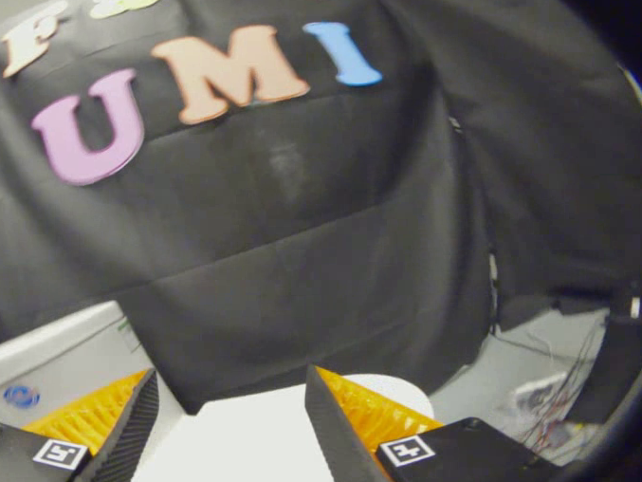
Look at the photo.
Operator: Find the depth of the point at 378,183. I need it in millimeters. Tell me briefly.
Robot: Around 819 mm.
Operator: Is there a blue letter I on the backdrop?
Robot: Yes, there is.
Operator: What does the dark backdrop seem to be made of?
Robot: It seems to be made of fabric.
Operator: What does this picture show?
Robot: A two-fingered gripper with orange and black fingers points at a white surface in front of a dark curtain with colourful letters on it.
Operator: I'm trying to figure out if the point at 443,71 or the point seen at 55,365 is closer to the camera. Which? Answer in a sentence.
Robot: The closer one is the point seen at 55,365.
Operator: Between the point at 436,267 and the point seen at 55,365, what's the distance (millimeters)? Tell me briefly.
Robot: ~933 mm
